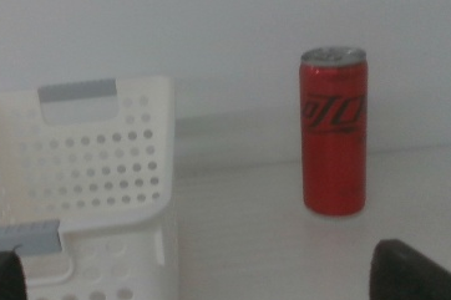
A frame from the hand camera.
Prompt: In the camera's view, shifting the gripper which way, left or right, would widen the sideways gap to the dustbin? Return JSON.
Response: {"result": "right"}

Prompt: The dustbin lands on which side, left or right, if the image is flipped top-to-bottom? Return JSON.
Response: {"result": "left"}

